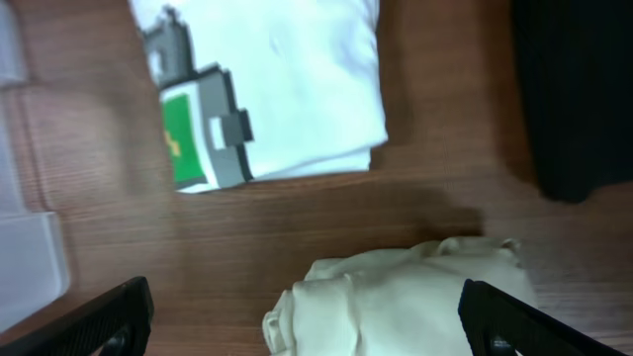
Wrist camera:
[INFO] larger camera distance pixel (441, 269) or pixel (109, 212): pixel (109, 212)
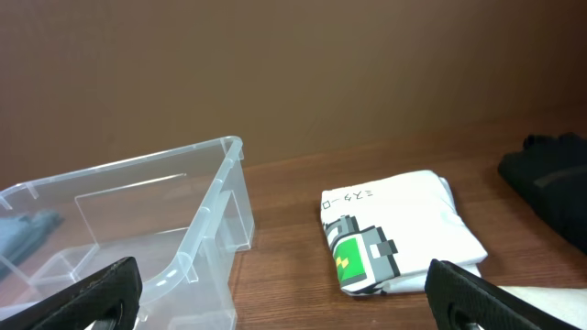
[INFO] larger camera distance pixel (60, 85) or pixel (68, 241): pixel (60, 85)
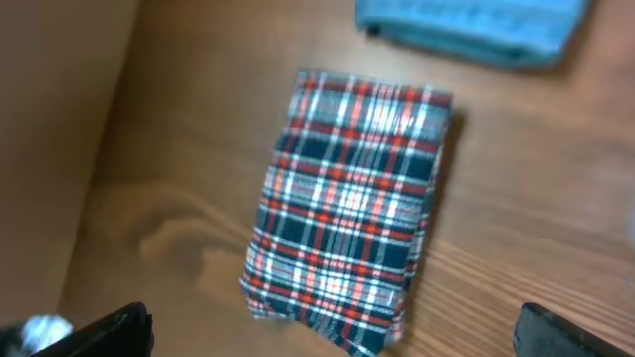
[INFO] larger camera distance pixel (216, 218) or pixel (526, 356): pixel (216, 218)
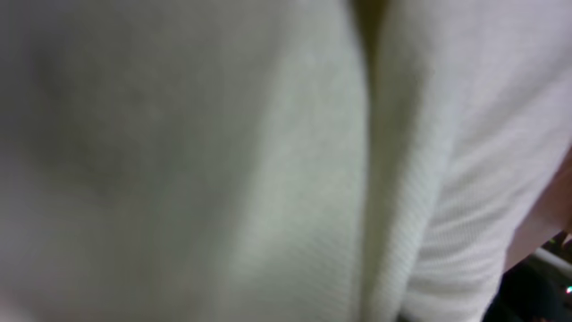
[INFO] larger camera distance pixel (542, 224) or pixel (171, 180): pixel (542, 224)
